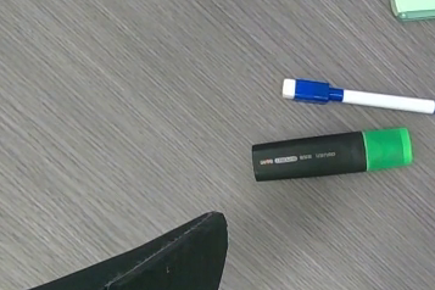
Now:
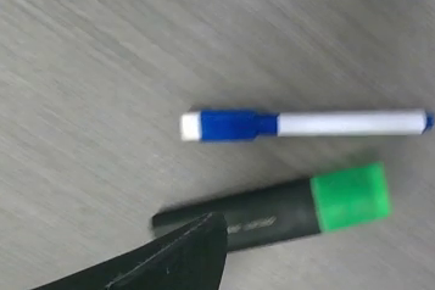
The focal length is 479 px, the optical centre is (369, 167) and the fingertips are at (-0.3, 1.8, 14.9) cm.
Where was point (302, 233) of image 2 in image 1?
[353, 168]
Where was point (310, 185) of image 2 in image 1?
[362, 134]
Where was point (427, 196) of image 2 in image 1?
out of view
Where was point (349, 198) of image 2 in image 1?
[386, 144]
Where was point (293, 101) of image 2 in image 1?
[352, 84]
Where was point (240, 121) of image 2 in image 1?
[320, 89]
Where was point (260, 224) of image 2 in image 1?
[326, 155]
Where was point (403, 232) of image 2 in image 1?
[419, 182]
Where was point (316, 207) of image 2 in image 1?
[364, 150]
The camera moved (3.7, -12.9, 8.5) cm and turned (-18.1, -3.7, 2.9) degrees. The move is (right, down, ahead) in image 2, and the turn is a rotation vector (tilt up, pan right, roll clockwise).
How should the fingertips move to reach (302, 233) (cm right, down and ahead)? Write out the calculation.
In image 1: (353, 168)
Lens distortion: small
Corrected for the turn = (353, 168) rotated by (18.1, 3.7, -2.9) degrees = (380, 12)
Parallax in y = 12 - 233 = -221 px
Pixels from centre = 12 - 167 = -155 px
Depth = (focal length * move down - pixels from centre * move ahead) / parallax = (479 * (-12.9) - (-155) * 8.5) / (-221) = (-6179.1 - (-1317.5)) / (-221) = -4861.6 / (-221) = 22.0 cm
Right of the camera = (x - centre x) * depth / focal length = (302 - 369) * 22.0 / 479 = -3.1 cm
Down from the camera = (y - centre y) * depth / focal length = (233 - 167) * 22.0 / 479 = 3.0 cm
From the fingertips = (right, down, depth) - fingertips = (-3.1, 3.0, 22.0) - (-0.3, 1.8, 14.9) = (-2.8, 1.2, 7.1) cm
If I closed now, would that point be between the fingertips? no
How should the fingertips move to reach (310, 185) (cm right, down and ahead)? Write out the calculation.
In image 1: (362, 134)
Lens distortion: small
Corrected for the turn = (362, 134) rotated by (18.1, 3.7, -2.9) degrees = (388, -27)
Parallax in y = -27 - 185 = -212 px
Pixels from centre = -27 - 167 = -194 px
Depth = (focal length * move down - pixels from centre * move ahead) / parallax = (479 * (-12.9) - (-194) * 8.5) / (-212) = (-6179.1 - (-1649)) / (-212) = -4530.1 / (-212) = 21.4 cm
Right of the camera = (x - centre x) * depth / focal length = (310 - 369) * 21.4 / 479 = -2.6 cm
Down from the camera = (y - centre y) * depth / focal length = (185 - 167) * 21.4 / 479 = 0.8 cm
From the fingertips = (right, down, depth) - fingertips = (-2.6, 0.8, 21.4) - (-0.3, 1.8, 14.9) = (-2.3, -1.0, 6.5) cm
If I closed now, would that point be between the fingertips? no
